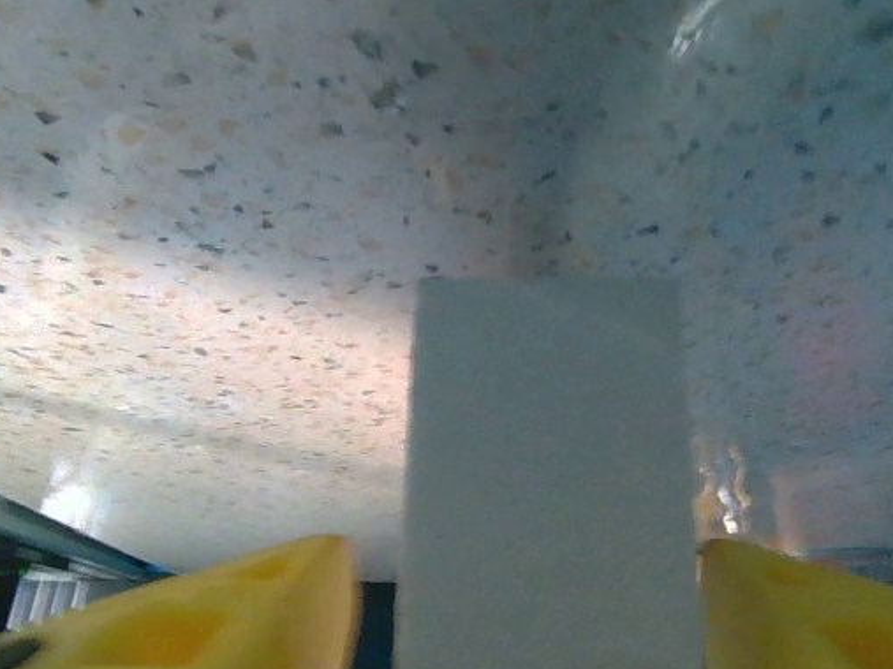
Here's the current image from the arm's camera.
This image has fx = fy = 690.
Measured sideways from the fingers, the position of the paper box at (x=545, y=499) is 0.3 cm to the right.
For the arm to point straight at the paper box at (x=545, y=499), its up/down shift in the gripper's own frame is 1.6 cm up.
